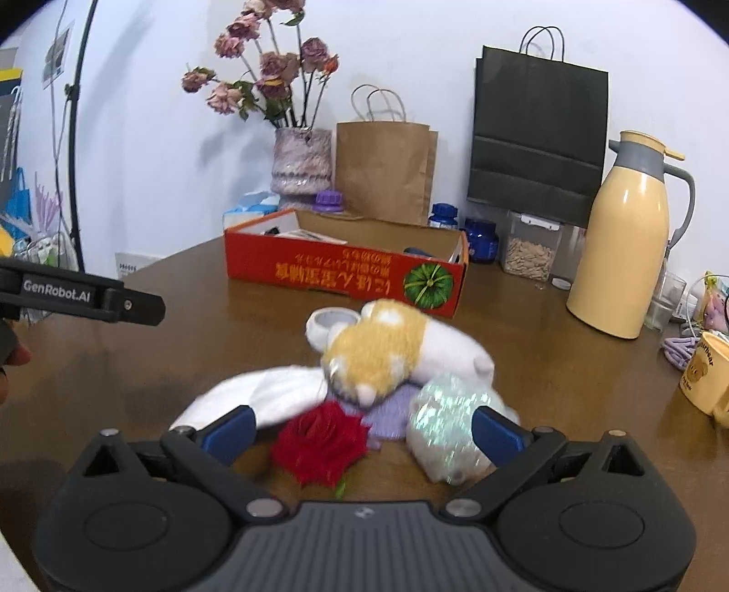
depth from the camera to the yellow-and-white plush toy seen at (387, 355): 23.3 centimeters
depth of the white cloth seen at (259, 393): 20.0 centimeters
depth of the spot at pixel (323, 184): 66.8 centimeters
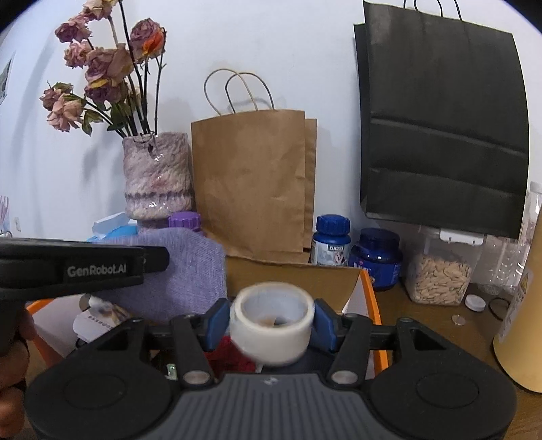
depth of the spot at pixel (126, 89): 28.7 centimeters
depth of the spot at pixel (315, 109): 37.7 centimeters
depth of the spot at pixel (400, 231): 38.1 centimeters
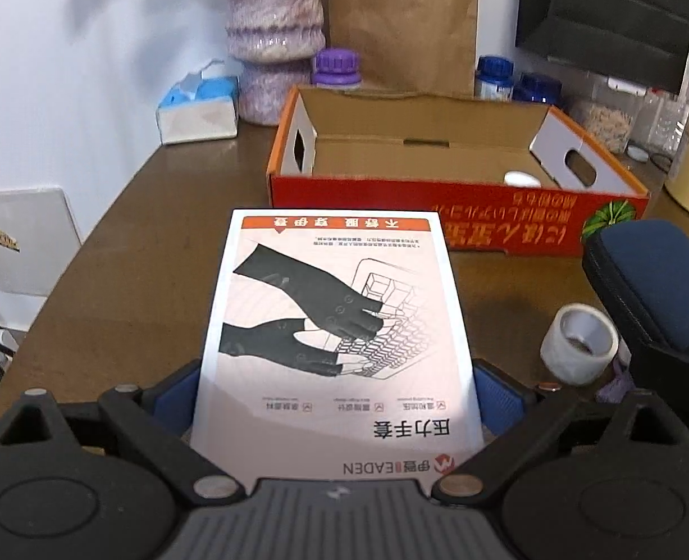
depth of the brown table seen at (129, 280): 30.3 centimeters
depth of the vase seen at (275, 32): 43.6 centimeters
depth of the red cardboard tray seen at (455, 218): 30.6 centimeters
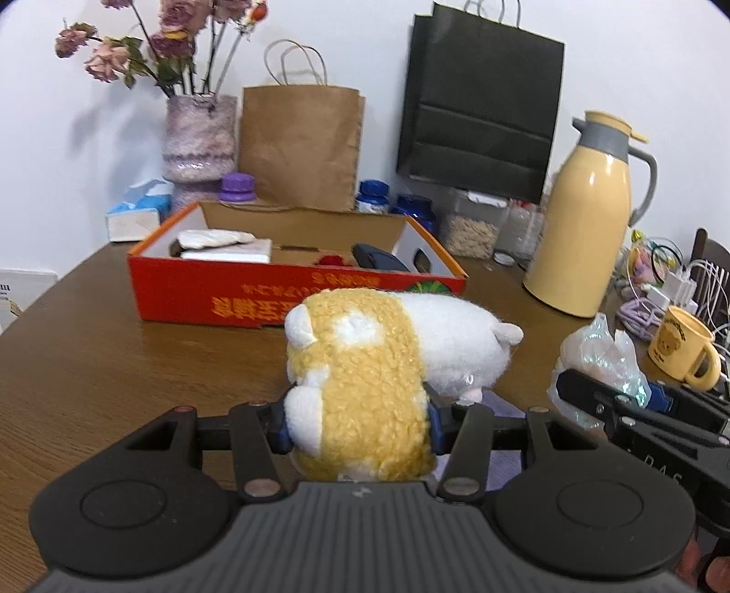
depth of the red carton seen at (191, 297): 28.7 centimeters
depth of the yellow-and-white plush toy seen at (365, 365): 12.4 centimeters
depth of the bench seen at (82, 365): 22.2 centimeters
